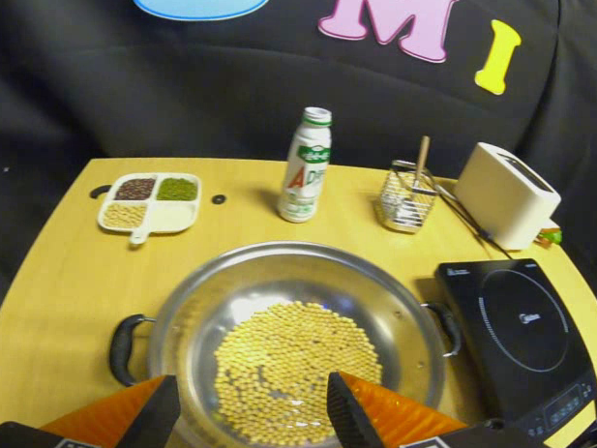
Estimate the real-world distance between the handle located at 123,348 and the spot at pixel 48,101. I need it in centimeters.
59.0 cm.
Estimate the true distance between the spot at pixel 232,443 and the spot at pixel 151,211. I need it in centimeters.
38.1 cm.
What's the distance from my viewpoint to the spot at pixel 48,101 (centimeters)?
43.9 cm.
